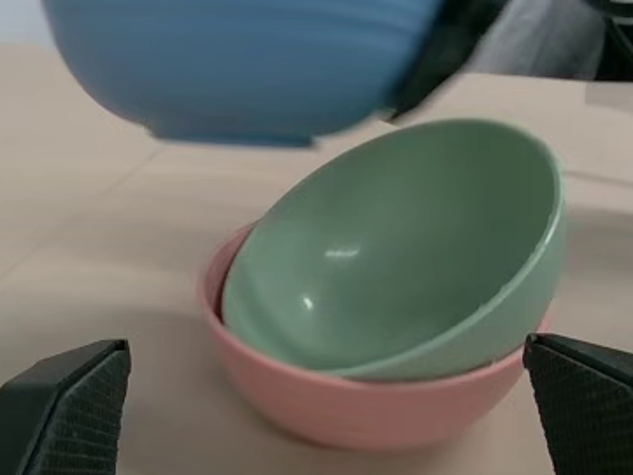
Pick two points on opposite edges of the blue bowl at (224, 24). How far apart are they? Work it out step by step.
Real size ≈ 12.3 cm
Endpoints: (48, 15), (423, 36)
Size in the image = √((423 - 48)² + (36 - 15)²) = 376 px
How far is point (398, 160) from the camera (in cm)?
28.9
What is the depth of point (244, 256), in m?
0.288
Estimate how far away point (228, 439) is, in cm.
27.5
